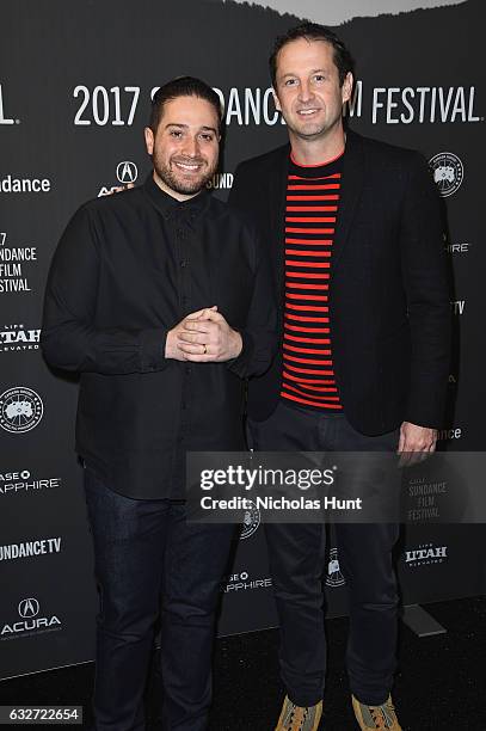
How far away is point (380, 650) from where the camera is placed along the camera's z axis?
2.58 m

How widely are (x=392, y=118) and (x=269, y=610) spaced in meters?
2.04

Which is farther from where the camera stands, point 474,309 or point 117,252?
point 474,309

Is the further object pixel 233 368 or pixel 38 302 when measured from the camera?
pixel 38 302

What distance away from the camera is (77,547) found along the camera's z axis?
304cm

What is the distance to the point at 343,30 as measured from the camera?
9.48ft

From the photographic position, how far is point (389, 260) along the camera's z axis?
7.82ft

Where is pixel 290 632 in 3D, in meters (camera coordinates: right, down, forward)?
(0.16, 0.87, 2.63)

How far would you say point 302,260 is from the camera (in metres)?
2.40

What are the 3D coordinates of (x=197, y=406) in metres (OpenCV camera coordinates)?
(-0.12, 0.11, 2.19)

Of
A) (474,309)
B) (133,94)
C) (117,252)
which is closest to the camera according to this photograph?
(117,252)

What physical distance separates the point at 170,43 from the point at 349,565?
6.00ft

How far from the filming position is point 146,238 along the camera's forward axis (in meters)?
2.14

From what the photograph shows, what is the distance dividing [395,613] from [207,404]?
98cm

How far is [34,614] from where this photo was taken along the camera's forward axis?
3066mm

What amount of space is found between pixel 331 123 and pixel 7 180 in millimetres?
1087

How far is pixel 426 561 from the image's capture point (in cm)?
355

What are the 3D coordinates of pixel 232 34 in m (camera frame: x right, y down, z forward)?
(-0.04, -1.15, 2.78)

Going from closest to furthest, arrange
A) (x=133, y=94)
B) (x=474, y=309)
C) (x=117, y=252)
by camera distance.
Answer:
(x=117, y=252), (x=133, y=94), (x=474, y=309)

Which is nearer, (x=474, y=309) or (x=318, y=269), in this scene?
(x=318, y=269)

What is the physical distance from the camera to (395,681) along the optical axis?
298 cm

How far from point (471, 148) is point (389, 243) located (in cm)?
103

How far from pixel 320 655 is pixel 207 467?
2.73 feet
